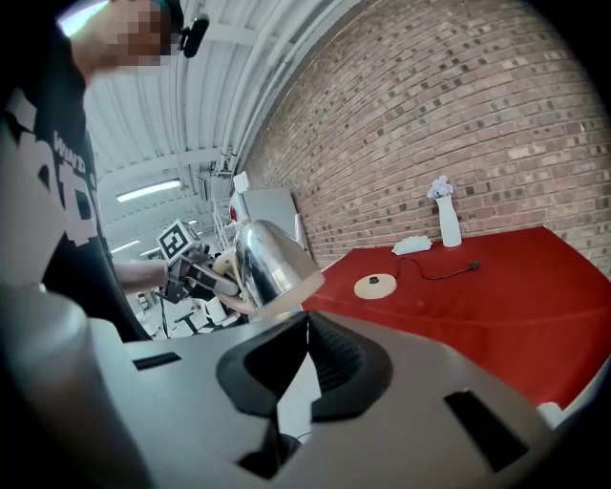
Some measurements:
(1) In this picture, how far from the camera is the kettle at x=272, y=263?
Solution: ~237 mm.
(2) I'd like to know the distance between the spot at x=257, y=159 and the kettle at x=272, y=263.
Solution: ~2253 mm.
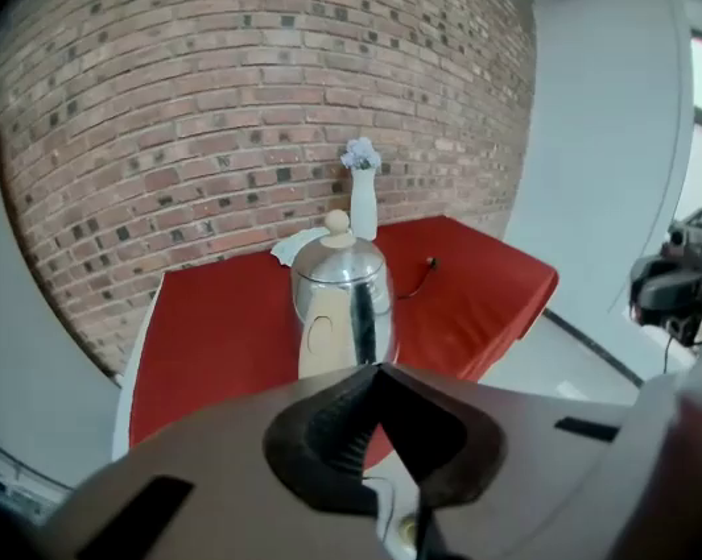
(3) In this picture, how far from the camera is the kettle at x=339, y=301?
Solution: ~171 mm.
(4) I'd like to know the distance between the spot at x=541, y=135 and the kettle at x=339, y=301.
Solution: ~1850 mm.
